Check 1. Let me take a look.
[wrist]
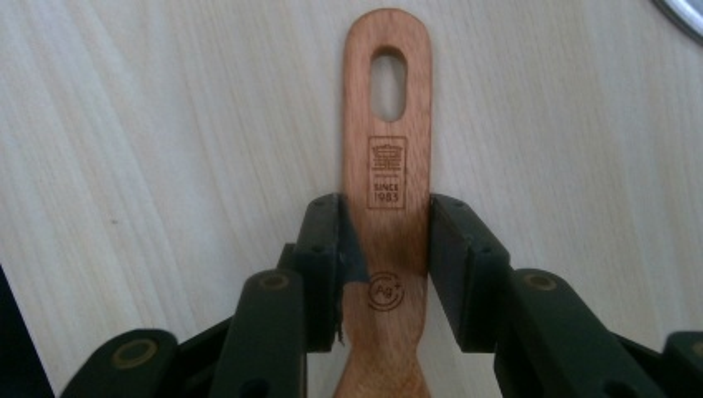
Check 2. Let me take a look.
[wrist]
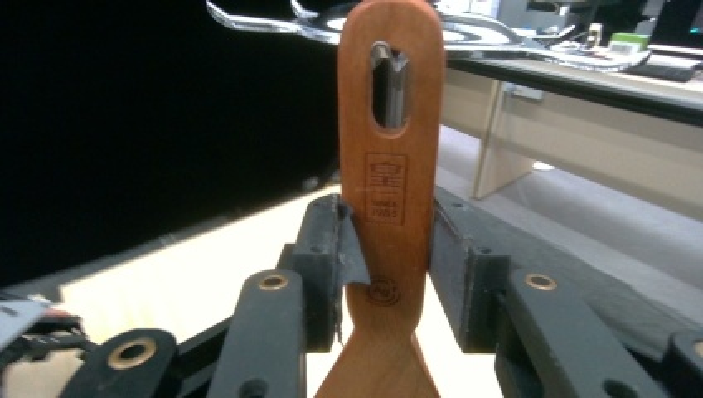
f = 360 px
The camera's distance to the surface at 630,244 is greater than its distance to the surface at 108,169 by 41.6 in.
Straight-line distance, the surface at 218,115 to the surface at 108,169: 8.4 in.
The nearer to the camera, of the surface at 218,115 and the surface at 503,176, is the surface at 218,115.
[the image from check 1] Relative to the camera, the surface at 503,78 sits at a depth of 4.4 in.
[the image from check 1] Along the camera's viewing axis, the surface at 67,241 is 4.5 in out.
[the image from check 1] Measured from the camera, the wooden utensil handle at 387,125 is 3.5 in away.
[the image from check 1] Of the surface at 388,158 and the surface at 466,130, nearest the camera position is the surface at 388,158.
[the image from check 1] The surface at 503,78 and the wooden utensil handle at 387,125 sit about 1.9 in from each other.
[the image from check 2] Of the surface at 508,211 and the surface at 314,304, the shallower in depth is the surface at 314,304.
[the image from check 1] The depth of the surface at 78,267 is 4.6 in.
